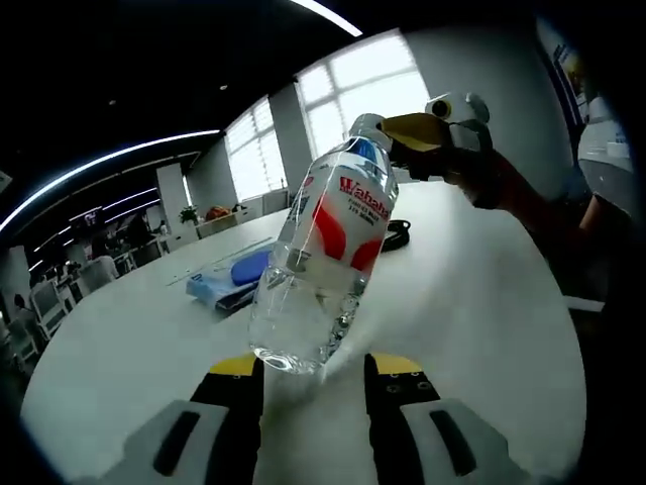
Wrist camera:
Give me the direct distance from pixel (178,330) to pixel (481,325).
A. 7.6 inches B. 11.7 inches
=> B. 11.7 inches
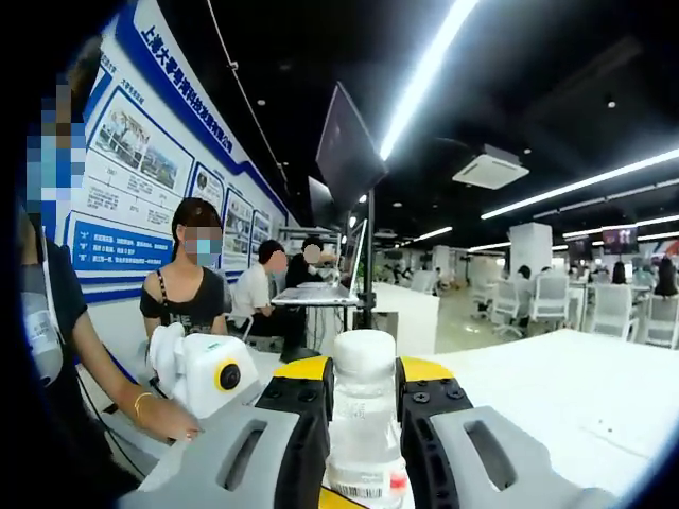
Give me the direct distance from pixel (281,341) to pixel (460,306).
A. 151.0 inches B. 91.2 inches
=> A. 151.0 inches
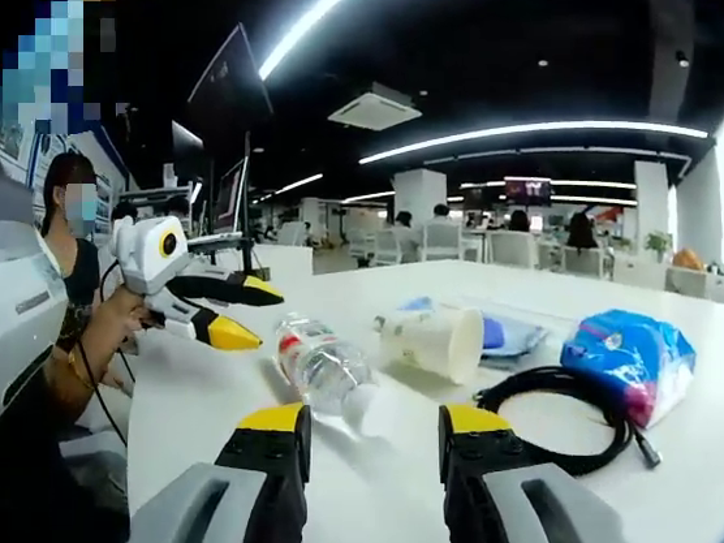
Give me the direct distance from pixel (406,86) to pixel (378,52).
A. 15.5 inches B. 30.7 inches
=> B. 30.7 inches
